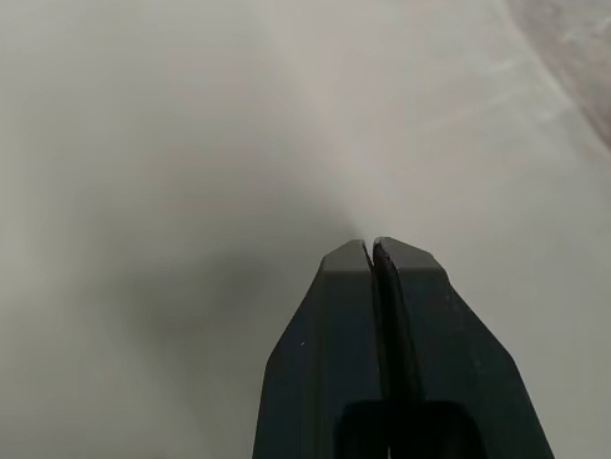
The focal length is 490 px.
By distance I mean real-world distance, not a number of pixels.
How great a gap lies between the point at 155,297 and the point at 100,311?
10 millimetres

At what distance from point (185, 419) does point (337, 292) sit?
0.131ft

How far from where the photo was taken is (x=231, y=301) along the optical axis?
0.100 m

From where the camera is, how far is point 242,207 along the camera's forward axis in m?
0.110

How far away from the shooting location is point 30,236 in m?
0.095

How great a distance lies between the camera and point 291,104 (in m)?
0.129

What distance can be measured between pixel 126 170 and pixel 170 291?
0.027 metres

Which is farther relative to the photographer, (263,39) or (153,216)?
(263,39)

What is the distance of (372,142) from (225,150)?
4.2cm

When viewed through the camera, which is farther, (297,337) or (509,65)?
(509,65)

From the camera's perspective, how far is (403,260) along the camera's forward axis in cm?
7.9

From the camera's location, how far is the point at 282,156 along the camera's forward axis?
0.395 feet

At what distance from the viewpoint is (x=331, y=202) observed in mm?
120

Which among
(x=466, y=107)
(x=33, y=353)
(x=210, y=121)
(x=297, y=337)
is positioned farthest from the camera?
(x=466, y=107)

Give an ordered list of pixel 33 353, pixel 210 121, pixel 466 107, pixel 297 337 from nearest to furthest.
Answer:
pixel 297 337 → pixel 33 353 → pixel 210 121 → pixel 466 107

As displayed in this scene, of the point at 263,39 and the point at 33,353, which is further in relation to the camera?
the point at 263,39

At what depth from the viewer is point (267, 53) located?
0.438 ft

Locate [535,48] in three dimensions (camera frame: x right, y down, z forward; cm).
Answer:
(9.6, -7.6, 19.9)

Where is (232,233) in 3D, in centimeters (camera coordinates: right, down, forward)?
(-1.6, 0.1, 10.7)

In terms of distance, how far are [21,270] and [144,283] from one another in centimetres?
2.2

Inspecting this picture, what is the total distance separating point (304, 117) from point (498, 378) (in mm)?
86

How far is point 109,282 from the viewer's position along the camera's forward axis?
97mm

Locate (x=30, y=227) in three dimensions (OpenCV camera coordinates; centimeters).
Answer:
(-5.2, 0.0, 9.5)
